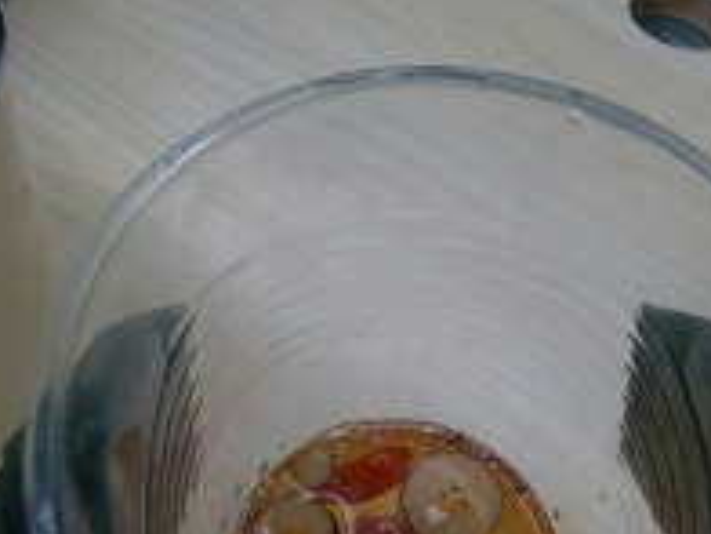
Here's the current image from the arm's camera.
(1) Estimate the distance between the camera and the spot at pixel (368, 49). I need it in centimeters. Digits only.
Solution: 34.5
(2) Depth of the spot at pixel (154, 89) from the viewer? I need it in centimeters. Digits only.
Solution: 32.2
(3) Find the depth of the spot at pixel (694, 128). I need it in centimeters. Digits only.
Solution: 32.9
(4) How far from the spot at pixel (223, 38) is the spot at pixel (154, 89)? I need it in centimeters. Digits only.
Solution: 4.1
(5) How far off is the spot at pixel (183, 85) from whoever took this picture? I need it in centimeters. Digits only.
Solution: 32.4
